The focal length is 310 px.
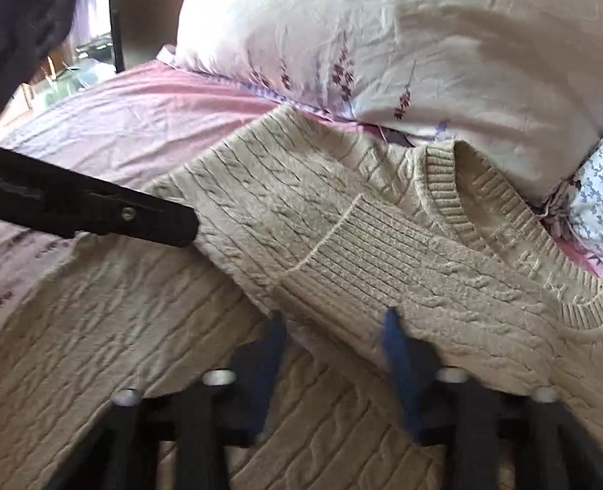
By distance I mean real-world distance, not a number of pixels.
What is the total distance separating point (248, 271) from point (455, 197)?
0.159 metres

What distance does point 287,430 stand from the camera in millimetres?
126

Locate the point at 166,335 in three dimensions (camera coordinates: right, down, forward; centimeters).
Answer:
(-7.2, 4.7, 15.1)

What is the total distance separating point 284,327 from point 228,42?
29.4 cm

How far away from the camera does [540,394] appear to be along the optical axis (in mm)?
58

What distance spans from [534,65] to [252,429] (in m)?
0.252

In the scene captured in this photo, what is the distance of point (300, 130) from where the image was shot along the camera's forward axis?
24.1 centimetres

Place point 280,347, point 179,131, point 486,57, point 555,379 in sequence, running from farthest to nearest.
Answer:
point 179,131
point 486,57
point 555,379
point 280,347

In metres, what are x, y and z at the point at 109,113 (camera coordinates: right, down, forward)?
(-0.232, -0.151, 0.298)

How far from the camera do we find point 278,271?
0.514 ft

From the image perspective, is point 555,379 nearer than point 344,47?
Yes

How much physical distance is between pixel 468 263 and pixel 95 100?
1.488 feet

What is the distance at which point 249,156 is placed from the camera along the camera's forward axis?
0.217 metres

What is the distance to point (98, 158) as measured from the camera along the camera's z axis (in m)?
0.251

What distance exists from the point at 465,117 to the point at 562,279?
0.147m

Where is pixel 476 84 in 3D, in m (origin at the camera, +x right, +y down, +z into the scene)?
(0.119, -0.113, 0.173)

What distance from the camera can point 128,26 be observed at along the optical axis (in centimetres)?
53.9

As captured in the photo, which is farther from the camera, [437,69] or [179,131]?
[179,131]

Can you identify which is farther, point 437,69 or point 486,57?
point 437,69

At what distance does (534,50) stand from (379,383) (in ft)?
0.755

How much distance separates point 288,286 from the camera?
0.147 meters

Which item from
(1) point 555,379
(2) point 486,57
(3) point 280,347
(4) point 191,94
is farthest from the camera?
(4) point 191,94

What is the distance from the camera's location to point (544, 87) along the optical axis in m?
0.151
